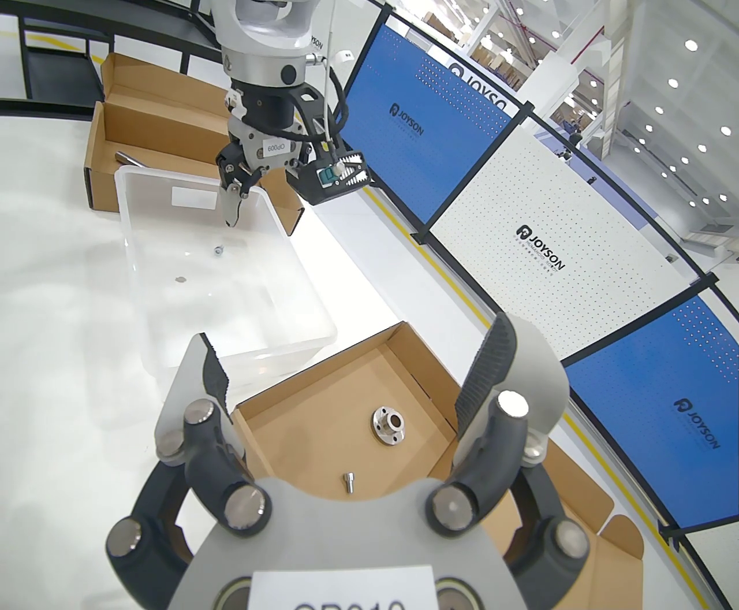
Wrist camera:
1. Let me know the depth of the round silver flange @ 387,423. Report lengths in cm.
It's about 37.4 centimetres away.
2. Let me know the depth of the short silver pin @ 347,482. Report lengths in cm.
It's about 31.4 centimetres away.
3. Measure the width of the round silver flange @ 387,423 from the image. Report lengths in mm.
Probably around 46 millimetres.
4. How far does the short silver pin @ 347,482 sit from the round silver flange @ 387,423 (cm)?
About 8.8 centimetres apart.
